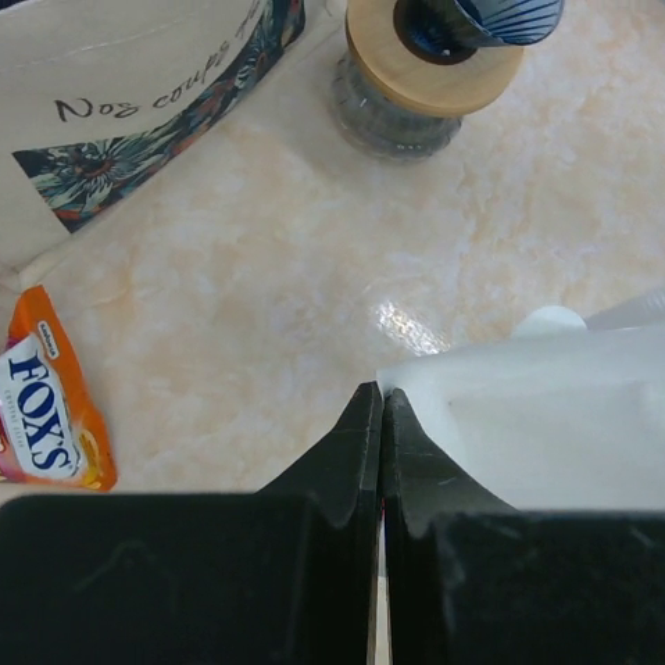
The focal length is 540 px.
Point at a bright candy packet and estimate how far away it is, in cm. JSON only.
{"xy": [14, 415], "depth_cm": 30.0}
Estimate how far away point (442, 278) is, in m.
0.437
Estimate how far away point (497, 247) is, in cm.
45.1
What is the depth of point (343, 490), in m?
0.079
